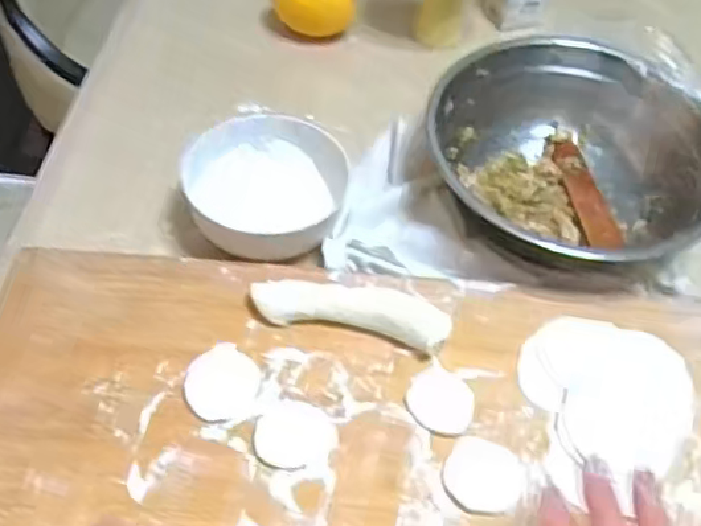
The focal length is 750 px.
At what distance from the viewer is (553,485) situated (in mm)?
407

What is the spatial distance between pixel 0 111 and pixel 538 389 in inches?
44.19

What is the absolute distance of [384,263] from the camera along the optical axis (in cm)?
49.5

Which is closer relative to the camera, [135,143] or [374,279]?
[374,279]

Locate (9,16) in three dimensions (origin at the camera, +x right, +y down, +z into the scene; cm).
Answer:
(-44.3, -32.1, 97.5)

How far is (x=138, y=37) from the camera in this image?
650mm

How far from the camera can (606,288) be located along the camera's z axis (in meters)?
0.501

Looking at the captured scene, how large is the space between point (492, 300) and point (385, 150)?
0.160 meters

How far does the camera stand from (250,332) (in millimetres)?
454

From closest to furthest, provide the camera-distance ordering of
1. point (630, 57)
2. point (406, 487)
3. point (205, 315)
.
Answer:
point (406, 487) < point (205, 315) < point (630, 57)

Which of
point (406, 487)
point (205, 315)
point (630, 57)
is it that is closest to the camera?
point (406, 487)

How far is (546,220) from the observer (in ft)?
1.670

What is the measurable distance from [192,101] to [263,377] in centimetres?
28.7

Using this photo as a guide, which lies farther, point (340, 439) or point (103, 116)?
point (103, 116)

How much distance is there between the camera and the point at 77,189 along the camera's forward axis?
553mm

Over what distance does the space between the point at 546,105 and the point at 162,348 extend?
0.342 meters

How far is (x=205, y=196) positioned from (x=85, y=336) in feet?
0.383

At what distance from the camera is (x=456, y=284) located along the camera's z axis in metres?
0.489

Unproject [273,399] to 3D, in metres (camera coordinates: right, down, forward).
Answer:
(-0.044, 0.078, 0.427)

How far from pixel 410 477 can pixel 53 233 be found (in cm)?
30.5

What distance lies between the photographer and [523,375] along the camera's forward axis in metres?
0.450

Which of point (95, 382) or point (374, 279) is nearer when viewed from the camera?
point (95, 382)

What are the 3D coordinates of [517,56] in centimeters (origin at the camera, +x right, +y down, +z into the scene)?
(12.9, -16.0, 58.0)
